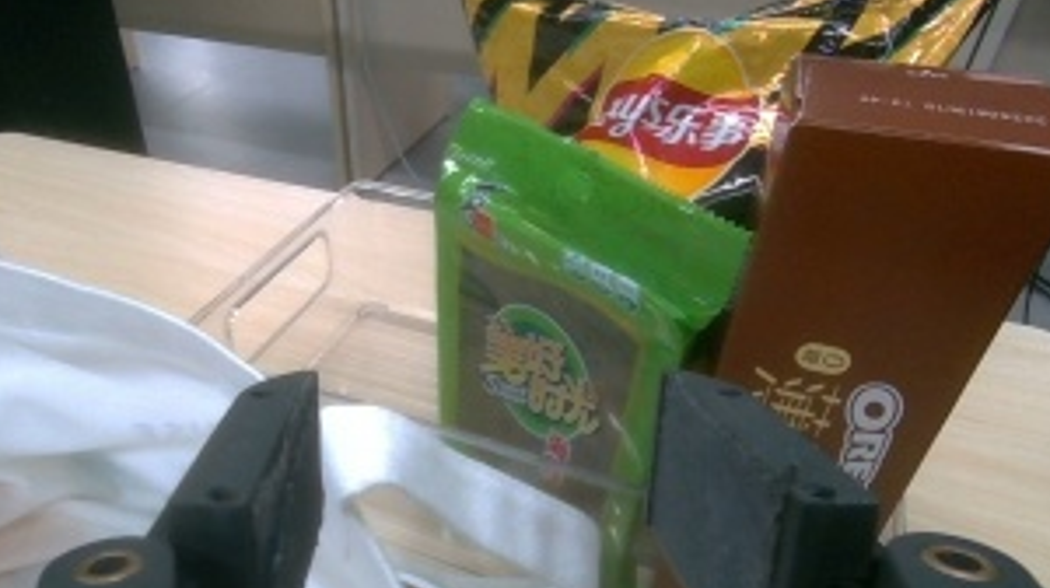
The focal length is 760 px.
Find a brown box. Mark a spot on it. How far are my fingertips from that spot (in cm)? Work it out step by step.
Where the fingertips would meet: at (479, 424), depth ≈ 11.2 cm
Brown box: at (929, 176), depth ≈ 14.9 cm
Ahead = object depth − fingertip depth = 14.9 − 11.2 = 3.7 cm
Right of the fingertips ≈ 9.2 cm
Down from the fingertips ≈ -4.7 cm
Total distance = √(ahead² + right² + down²) = √(3.7² + 9.2² + (-4.7)²) = 11.0 cm
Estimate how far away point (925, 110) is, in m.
0.152
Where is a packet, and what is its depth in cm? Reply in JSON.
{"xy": [649, 85], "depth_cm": 23.8}
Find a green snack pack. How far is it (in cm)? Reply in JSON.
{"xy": [586, 264], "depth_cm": 21.6}
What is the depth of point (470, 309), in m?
0.276
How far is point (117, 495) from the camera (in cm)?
28.9
